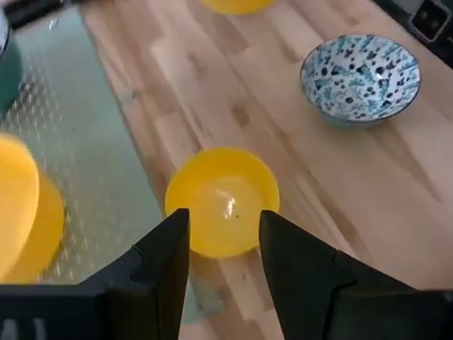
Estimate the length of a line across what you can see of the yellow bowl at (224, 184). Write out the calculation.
Real size ~ 11.9 cm
Edge pixels: (193, 157), (255, 244)
Apparent size = sqrt((255 - 193)**2 + (244 - 157)**2) = 107 px
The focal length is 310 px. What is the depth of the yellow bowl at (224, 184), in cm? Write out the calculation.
Distance from the camera = focal length * real size / apparent size = 310 * 11.9 / 107 = 34.5 cm
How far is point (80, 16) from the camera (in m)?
0.33
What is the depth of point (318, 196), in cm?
35.5
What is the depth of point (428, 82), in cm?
38.4
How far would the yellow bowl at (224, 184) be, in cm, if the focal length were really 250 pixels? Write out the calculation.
Distance from the camera = focal length * real size / apparent size = 250 * 11.9 / 107 = 27.8 cm
